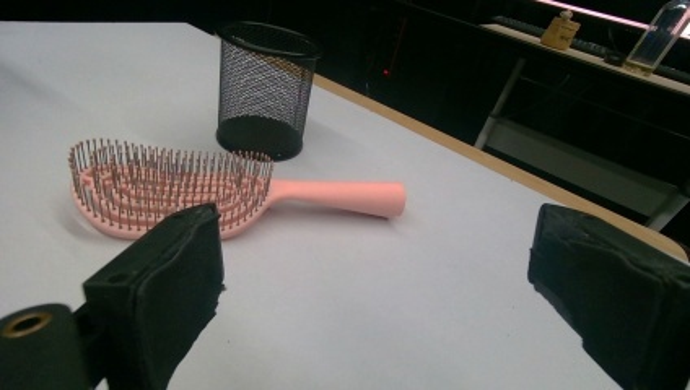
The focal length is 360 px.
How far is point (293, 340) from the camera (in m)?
0.186
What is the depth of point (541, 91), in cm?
153.1
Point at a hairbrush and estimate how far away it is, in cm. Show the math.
Position in the image: (137, 182)
Edges: (73, 185), (400, 212)
Size in pixels = sqrt((400 - 73)**2 + (212 - 185)**2) = 328 px
Real size ~ 21.8 cm
Distance = focal length * real size / size in pixels = 360 * 21.8 / 328 = 23.9 cm
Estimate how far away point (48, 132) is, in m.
0.279
